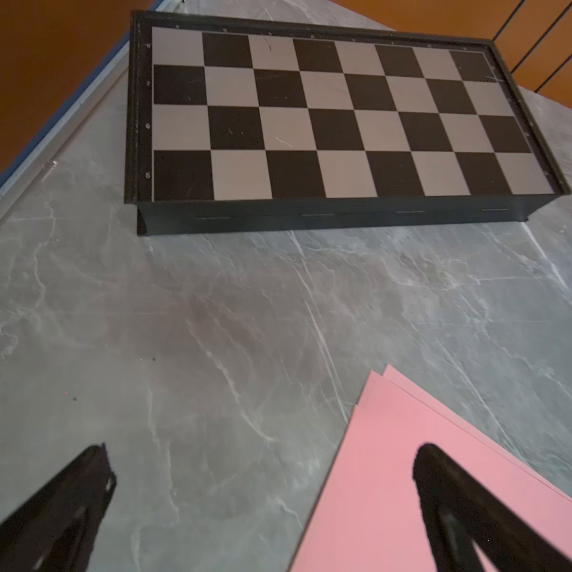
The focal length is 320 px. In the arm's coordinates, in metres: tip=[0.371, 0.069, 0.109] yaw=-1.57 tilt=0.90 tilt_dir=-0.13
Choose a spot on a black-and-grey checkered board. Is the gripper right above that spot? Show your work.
Black-and-grey checkered board: pixel (281, 117)
Spot straight below the gripper: (237, 448)
Gap right in the image ≈ 0.021 m
Gap up in the image ≈ 0.194 m
Image right, in the arm's axes = (cos(yaw), sin(yaw)) = (cos(-1.57), sin(-1.57)) = (0.001, -1.000)
Image up, in the arm's axes = (-sin(yaw), cos(yaw)) = (1.000, 0.001)
Move = gap right × image right + gap up × image up = 0.021 × (0.001, -1.000) + 0.194 × (1.000, 0.001) = (0.194, -0.021) m
Goal = tip + move = (0.371, 0.069) + (0.194, -0.021) = (0.565, 0.048) m
Distance to move = √(0.194² + (-0.021)²) = 0.195 m
Lined up (within 0.02 m)? 0.195 ≥ 0.02, so no
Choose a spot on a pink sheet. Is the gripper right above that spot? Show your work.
Pink sheet: pixel (364, 533)
Spot straight below the gripper: (237, 448)
Gap right in the image ≈ 0.071 m
Gap up in the image ≈ -0.039 m
Image right, in the arm's axes = (cos(yaw), sin(yaw)) = (cos(-1.57), sin(-1.57)) = (0.001, -1.000)
Image up, in the arm's axes = (-sin(yaw), cos(yaw)) = (1.000, 0.001)
Move = gap right × image right + gap up × image up = 0.071 × (0.001, -1.000) + (-0.039) × (1.000, 0.001) = (-0.039, -0.071) m
Goal = tip + move = (0.371, 0.069) + (-0.039, -0.071) = (0.332, -0.002) m
Distance to move = √((-0.039)² + (-0.071)²) = 0.081 m
Lined up (within 0.02 m)? 0.081 ≥ 0.02, so no
